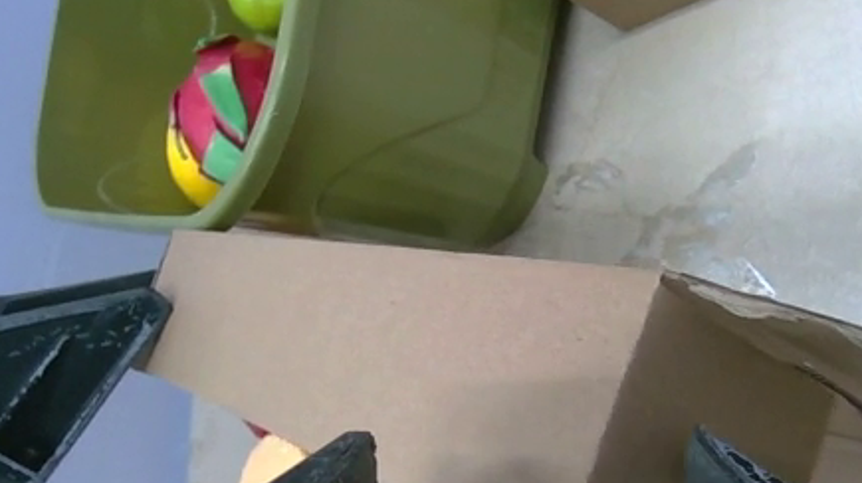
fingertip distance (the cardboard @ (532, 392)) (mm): 13
